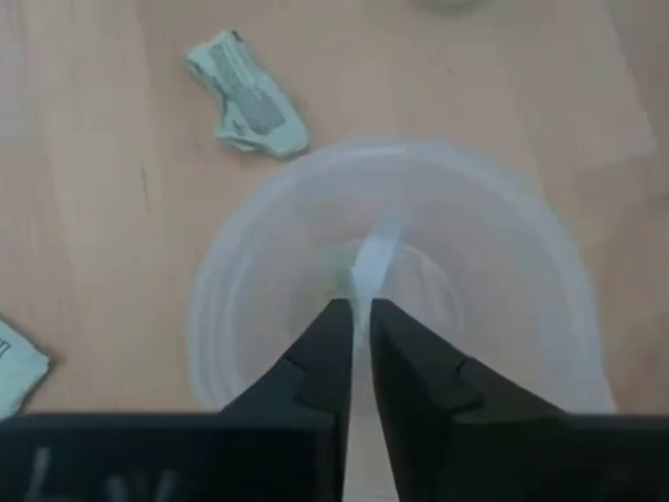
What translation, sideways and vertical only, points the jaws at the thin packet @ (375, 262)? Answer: right by 0.3 inches; up by 0.1 inches
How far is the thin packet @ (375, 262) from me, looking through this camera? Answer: 5.5 inches
